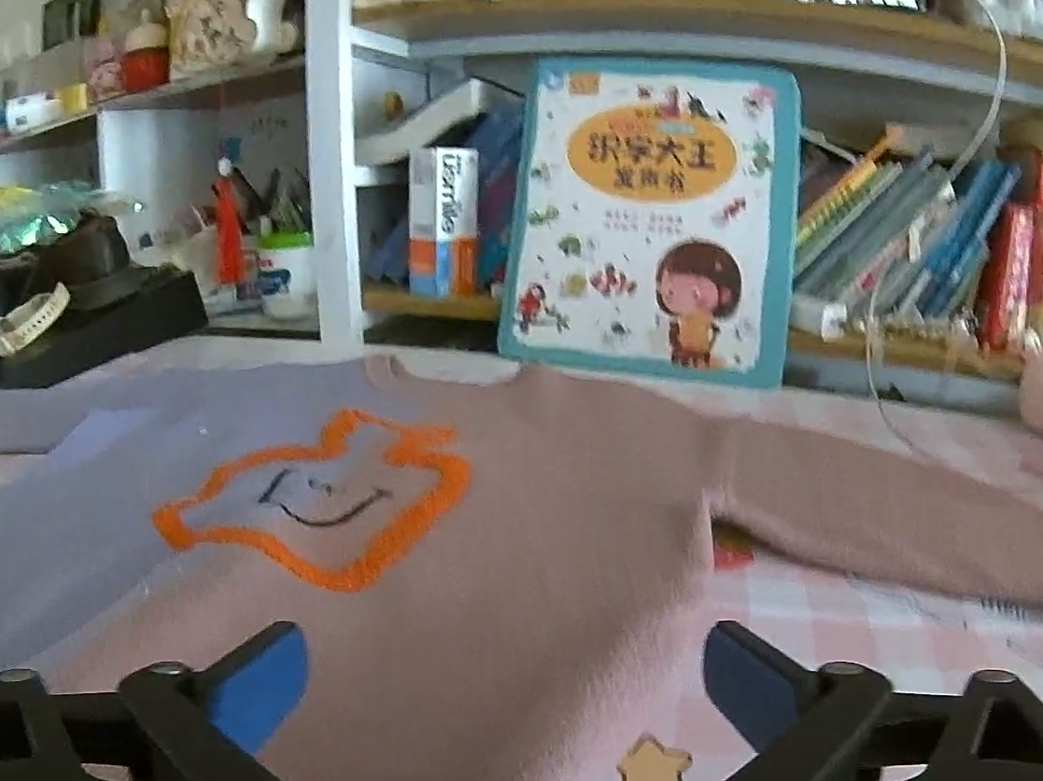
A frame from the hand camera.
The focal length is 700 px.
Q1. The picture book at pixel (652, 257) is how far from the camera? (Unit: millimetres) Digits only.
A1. 556

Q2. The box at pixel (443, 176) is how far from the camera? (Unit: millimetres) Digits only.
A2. 605

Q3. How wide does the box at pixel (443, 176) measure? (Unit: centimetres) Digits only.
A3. 6.6

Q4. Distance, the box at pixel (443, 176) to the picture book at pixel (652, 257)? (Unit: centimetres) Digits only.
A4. 20.7

